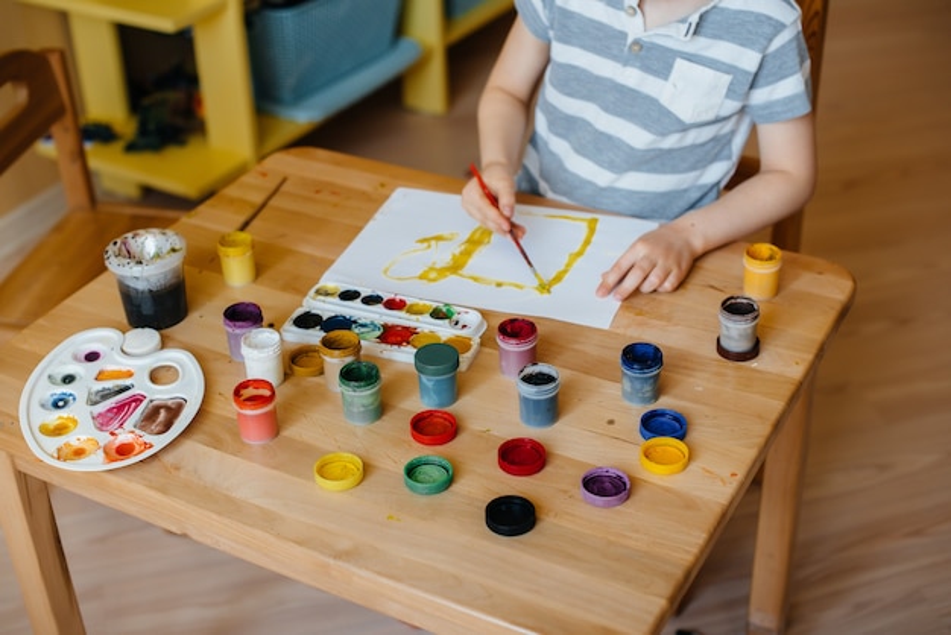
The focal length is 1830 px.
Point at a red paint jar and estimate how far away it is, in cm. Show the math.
Pixel: (255, 410)
Edges: (251, 379), (260, 442)
Apparent span = √((260 − 251)² + (442 − 379)²) = 64 px
True span ≈ 5.7 cm
Distance = focal length × true span ÷ apparent span = 1830 × 5.7 ÷ 64 = 163.0 cm
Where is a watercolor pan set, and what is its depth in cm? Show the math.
Pixel: (385, 321)
Edges: (295, 310), (482, 333)
Apparent span = √((482 − 295)² + (333 − 310)²) = 188 px
True span ≈ 18.4 cm
Distance = focal length × true span ÷ apparent span = 1830 × 18.4 ÷ 188 = 179.1 cm
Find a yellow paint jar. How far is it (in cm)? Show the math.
Pixel: (237, 259)
Edges: (233, 231), (240, 286)
Apparent span = √((240 − 233)² + (286 − 231)²) = 55 px
True span ≈ 5.6 cm
Distance = focal length × true span ÷ apparent span = 1830 × 5.6 ÷ 55 = 186.3 cm
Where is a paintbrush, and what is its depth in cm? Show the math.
Pixel: (511, 233)
Edges: (471, 163), (546, 290)
Apparent span = √((546 − 471)² + (290 − 163)²) = 147 px
True span ≈ 15.0 cm
Distance = focal length × true span ÷ apparent span = 1830 × 15.0 ÷ 147 = 186.7 cm
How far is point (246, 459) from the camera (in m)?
1.622
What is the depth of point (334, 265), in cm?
190.0
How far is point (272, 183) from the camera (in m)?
2.059
